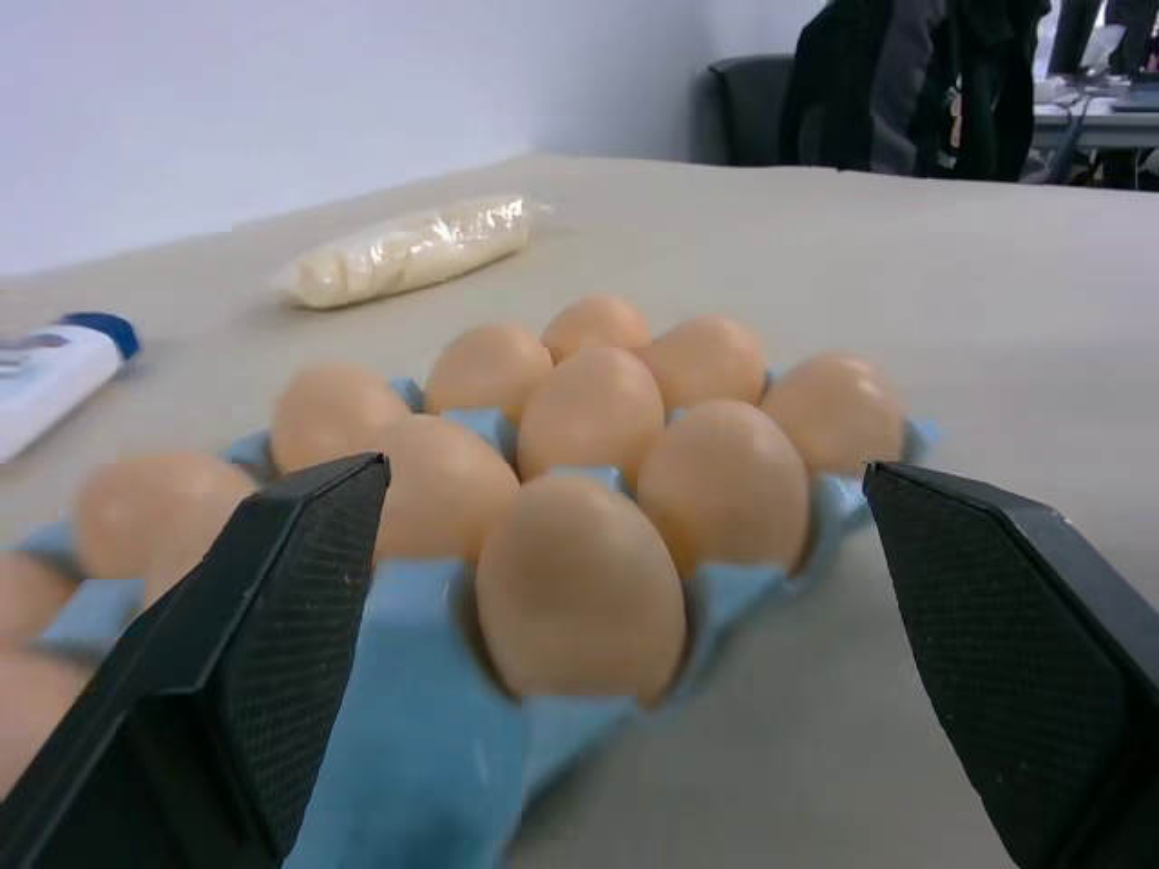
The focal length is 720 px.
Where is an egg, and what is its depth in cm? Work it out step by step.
Pixel: (580, 587)
Endpoints: (575, 694), (588, 480)
Size in pixels = sqrt((588 - 575)^2 + (694 - 480)^2) = 214 px
True size ≈ 4.2 cm
Depth = focal length * true size / size in pixels = 720 * 4.2 / 214 = 14.1 cm
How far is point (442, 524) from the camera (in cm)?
15.9
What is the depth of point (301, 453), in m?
0.191
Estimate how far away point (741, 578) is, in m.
0.155
